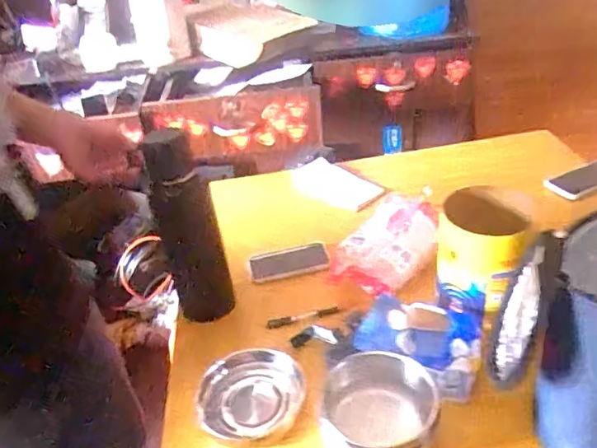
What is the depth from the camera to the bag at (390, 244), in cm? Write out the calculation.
Edges: (429, 202), (352, 282)
Actual span across the line of sight ≈ 19.9 cm
Span in the image = √((429 − 352)² + (282 − 202)²) = 111 px
Focal length ≈ 540 px
Depth = focal length × actual span ÷ span in the image = 540 × 19.9 ÷ 111 = 96.8 cm
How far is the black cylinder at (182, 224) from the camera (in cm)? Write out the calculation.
Edges: (163, 128), (209, 322)
Actual span across the line of sight ≈ 30.6 cm
Span in the image = √((209 − 163)² + (322 − 128)²) = 199 px
Depth = focal length × actual span ÷ span in the image = 540 × 30.6 ÷ 199 = 83.0 cm
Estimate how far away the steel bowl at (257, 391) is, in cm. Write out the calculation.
Edges: (196, 397), (305, 396)
Actual span across the line of sight ≈ 15.4 cm
Span in the image = √((305 − 196)² + (397 − 396)²) = 109 px
Depth = focal length × actual span ÷ span in the image = 540 × 15.4 ÷ 109 = 76.3 cm
